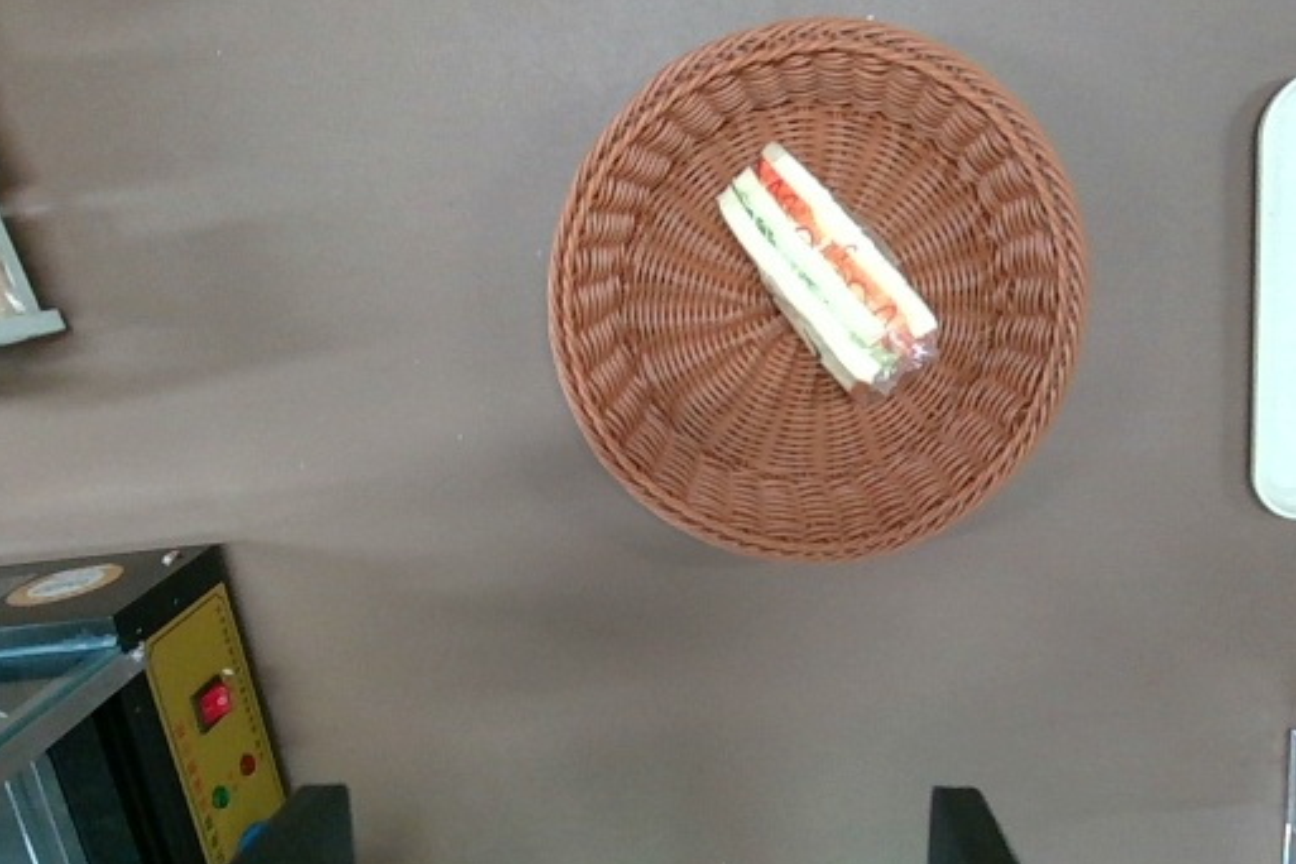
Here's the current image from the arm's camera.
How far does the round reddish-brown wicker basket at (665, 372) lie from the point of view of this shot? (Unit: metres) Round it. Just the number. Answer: 0.59
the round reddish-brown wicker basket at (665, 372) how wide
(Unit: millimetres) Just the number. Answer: 288
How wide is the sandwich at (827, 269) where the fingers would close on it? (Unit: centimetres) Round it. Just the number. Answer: 6
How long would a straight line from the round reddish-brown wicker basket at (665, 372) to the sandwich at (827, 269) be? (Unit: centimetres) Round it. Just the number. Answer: 14
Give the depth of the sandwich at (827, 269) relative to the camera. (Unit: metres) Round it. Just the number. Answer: 0.49
